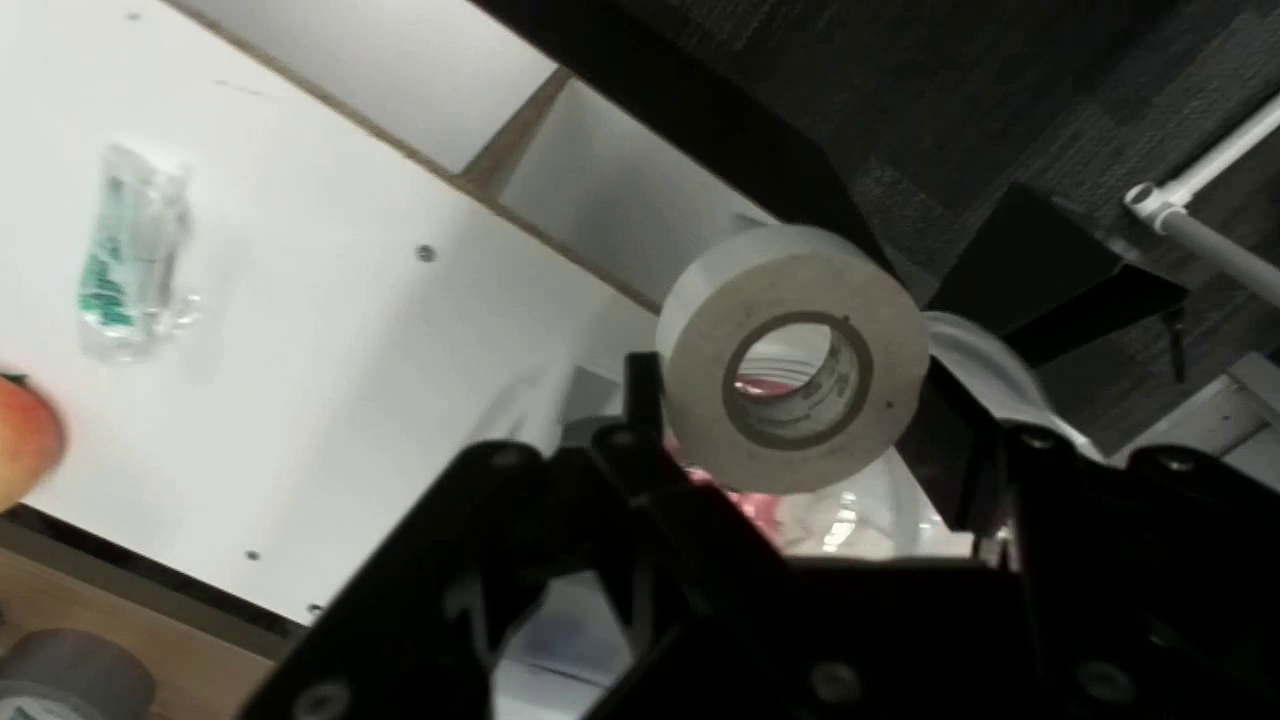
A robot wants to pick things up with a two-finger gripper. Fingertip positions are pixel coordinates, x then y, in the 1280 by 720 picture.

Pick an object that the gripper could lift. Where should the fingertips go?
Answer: [[49, 272], [204, 299]]

